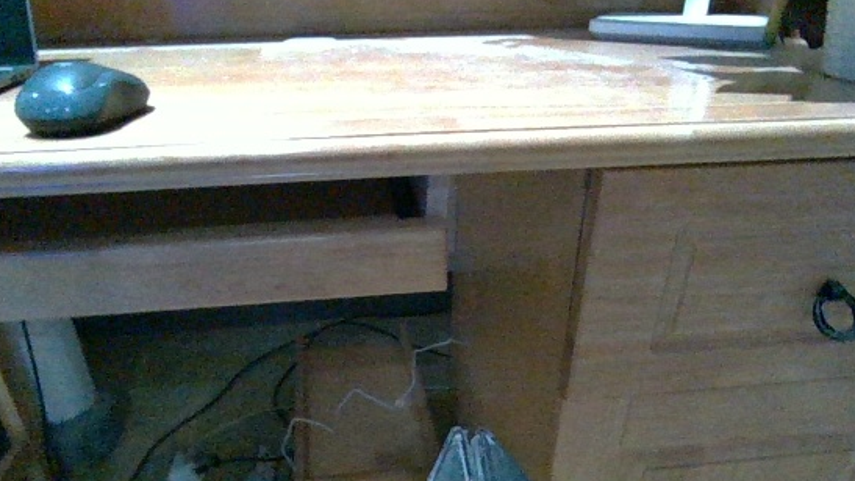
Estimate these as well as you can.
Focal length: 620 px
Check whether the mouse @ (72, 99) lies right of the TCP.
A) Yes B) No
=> B) No
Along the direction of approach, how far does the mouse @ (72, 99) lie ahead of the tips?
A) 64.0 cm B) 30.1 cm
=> B) 30.1 cm
